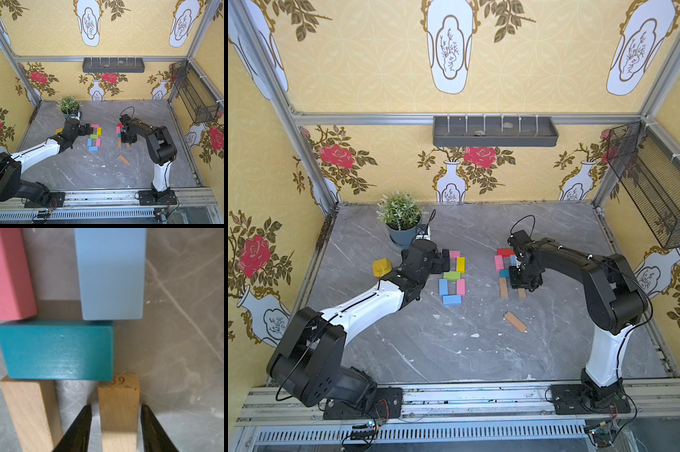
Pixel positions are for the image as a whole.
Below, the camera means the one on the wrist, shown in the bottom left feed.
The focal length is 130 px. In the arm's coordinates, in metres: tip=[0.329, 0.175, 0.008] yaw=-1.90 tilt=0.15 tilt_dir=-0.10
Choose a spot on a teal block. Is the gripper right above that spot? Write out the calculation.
Teal block: at (56, 350)
Where the gripper would land: (114, 412)
Offset right in the image: about -0.030 m
Offset up in the image: about 0.052 m
Image right, in the arm's axes = (cos(yaw), sin(yaw)) = (cos(-1.90), sin(-1.90)) = (-0.323, -0.946)
Image up, in the arm's axes = (-sin(yaw), cos(yaw)) = (0.946, -0.323)
Move = offset right * image right + offset up * image up = -0.030 * (-0.323, -0.946) + 0.052 * (0.946, -0.323) = (0.059, 0.012) m
New position = tip + move = (0.329, 0.175) + (0.059, 0.012) = (0.388, 0.187) m
Distance to move = sqrt(0.059^2 + 0.012^2) = 0.060 m
Lined up (within 0.02 m)? 0.060 >= 0.02, so no
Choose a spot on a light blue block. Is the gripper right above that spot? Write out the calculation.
Light blue block: at (112, 272)
Where the gripper would land: (114, 412)
Offset right in the image: about -0.001 m
Offset up in the image: about 0.086 m
Image right, in the arm's axes = (cos(yaw), sin(yaw)) = (cos(-1.90), sin(-1.90)) = (-0.323, -0.946)
Image up, in the arm's axes = (-sin(yaw), cos(yaw)) = (0.946, -0.323)
Move = offset right * image right + offset up * image up = -0.001 * (-0.323, -0.946) + 0.086 * (0.946, -0.323) = (0.082, -0.027) m
New position = tip + move = (0.329, 0.175) + (0.082, -0.027) = (0.411, 0.148) m
Distance to move = sqrt(0.082^2 + (-0.027)^2) = 0.086 m
Lined up (within 0.02 m)? 0.086 >= 0.02, so no
